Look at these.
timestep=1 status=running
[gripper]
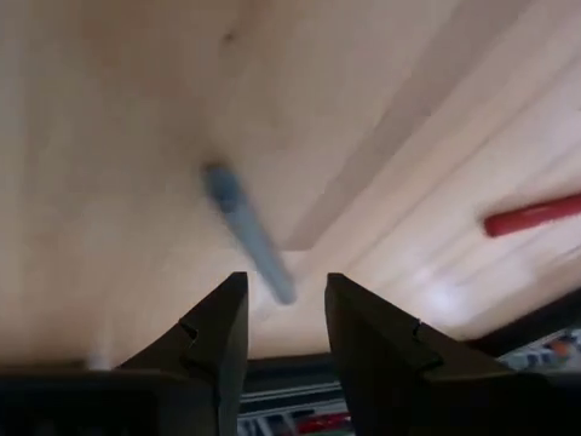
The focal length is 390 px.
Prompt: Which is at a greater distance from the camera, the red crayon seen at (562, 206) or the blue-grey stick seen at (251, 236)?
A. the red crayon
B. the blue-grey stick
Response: A

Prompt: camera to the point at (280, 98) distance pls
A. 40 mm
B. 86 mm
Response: B

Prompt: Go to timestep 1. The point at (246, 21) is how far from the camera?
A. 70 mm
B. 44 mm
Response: A

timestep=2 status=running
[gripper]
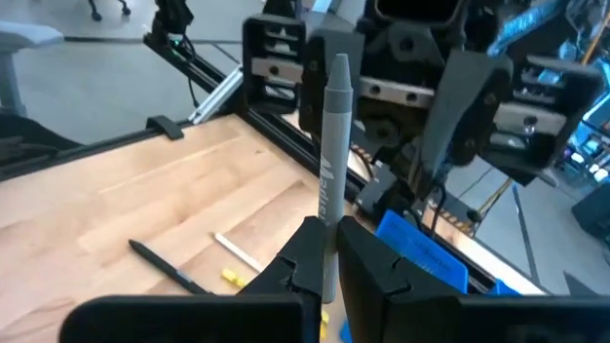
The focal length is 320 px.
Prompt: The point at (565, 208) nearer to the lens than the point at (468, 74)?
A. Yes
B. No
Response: B

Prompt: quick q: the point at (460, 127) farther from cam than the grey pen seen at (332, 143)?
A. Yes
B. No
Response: A

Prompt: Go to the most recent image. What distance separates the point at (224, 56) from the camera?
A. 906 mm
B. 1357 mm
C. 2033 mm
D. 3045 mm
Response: D

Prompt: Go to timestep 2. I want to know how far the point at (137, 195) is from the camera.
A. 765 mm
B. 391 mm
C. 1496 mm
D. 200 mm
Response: B

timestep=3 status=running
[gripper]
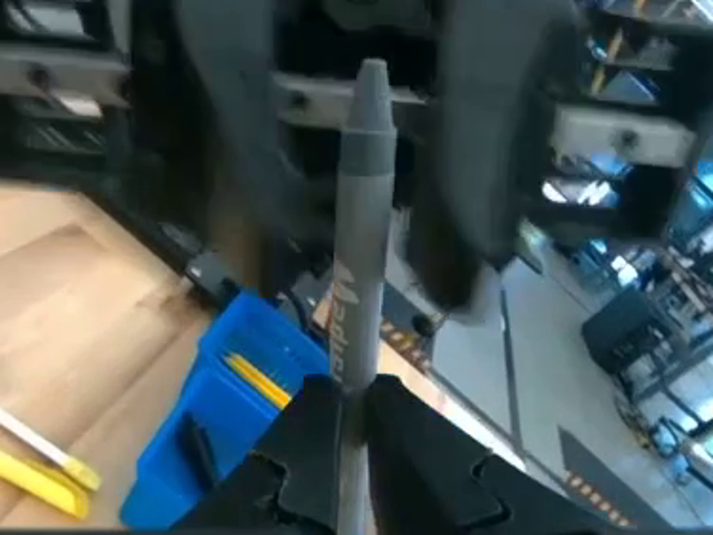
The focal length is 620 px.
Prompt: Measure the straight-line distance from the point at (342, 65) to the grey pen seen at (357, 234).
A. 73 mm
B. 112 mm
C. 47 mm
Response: A

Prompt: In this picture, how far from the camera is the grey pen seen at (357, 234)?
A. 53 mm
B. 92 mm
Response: B

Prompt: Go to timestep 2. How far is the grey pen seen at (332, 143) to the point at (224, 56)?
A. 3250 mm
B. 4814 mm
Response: A

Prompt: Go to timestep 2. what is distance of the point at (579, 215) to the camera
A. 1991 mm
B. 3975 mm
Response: B

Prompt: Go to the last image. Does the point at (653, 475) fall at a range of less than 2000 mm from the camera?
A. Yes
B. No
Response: B

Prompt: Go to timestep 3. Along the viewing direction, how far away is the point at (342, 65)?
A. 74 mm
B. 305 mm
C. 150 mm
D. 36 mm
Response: C

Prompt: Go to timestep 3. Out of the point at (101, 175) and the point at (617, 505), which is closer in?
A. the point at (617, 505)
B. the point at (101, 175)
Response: B

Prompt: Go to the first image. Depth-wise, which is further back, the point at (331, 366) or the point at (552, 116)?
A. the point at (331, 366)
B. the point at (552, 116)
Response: A

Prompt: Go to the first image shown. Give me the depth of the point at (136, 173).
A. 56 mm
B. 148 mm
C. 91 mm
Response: C

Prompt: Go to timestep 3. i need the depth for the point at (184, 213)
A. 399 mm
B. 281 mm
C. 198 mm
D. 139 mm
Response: D

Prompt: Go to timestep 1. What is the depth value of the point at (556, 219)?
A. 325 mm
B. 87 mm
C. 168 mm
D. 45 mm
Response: C

